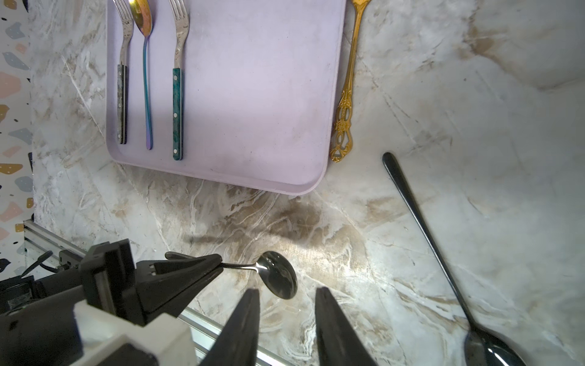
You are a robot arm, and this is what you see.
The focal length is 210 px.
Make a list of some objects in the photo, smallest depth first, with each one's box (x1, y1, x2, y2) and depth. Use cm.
1. gold ornate utensil: [330, 0, 371, 162]; 20.6 cm
2. lavender tray: [106, 0, 346, 195]; 23.7 cm

